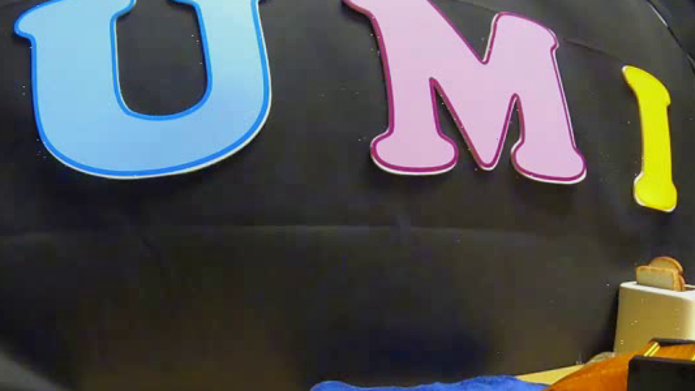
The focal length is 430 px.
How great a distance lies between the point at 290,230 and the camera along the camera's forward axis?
0.469 meters

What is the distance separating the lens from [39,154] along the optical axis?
0.384m

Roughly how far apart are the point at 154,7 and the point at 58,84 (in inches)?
6.30

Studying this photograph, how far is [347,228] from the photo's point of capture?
485mm

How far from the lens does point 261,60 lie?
0.456m

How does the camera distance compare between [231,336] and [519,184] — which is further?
[519,184]

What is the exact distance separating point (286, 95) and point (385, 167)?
143mm

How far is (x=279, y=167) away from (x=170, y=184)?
0.408 feet

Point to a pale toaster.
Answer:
(668, 309)

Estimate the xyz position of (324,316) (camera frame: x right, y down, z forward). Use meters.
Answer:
(-0.025, 0.166, 0.490)

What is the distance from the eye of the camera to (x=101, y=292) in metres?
0.423

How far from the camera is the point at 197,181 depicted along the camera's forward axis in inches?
17.24

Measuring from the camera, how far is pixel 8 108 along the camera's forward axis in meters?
0.371

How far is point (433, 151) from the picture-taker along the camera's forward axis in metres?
0.504

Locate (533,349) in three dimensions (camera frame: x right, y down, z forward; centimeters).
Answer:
(31.7, 23.4, 57.2)

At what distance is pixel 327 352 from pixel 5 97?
21.84 inches

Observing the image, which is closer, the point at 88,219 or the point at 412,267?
the point at 88,219
